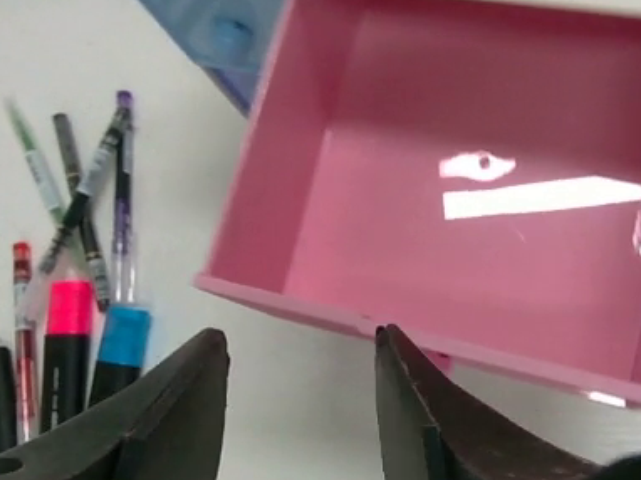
What's the distance between the point at <274, 2> and the point at <470, 163> in cm?
Answer: 10 cm.
Between the point at <230, 417> and the point at <470, 163>, which is nearer the lens?
Answer: The point at <470, 163>.
Which is the more distant of the point at <334, 84> and the point at <274, 2>?
Answer: The point at <334, 84>.
Which is at a greater distance from the camera, the point at <188, 438> or the point at <433, 131>?
Answer: The point at <433, 131>.
Need depth of the point at <554, 311> from the camera. (Unit: cm)
Answer: 25 cm.
